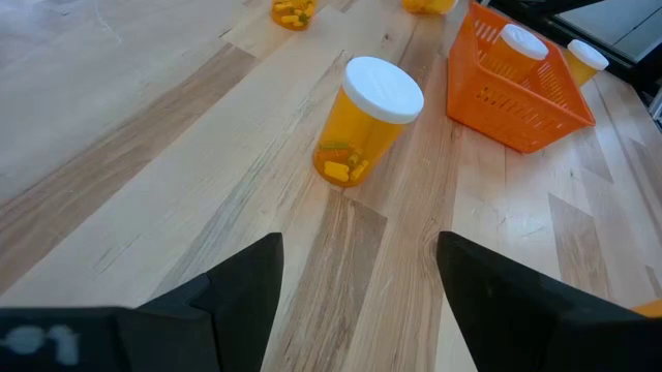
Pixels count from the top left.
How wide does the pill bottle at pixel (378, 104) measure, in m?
0.039m.
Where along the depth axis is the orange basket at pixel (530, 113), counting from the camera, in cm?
28.2cm.
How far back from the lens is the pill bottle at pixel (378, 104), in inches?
6.3in.
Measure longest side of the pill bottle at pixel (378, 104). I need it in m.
0.076m.
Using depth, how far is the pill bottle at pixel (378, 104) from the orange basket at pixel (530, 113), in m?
0.191m.
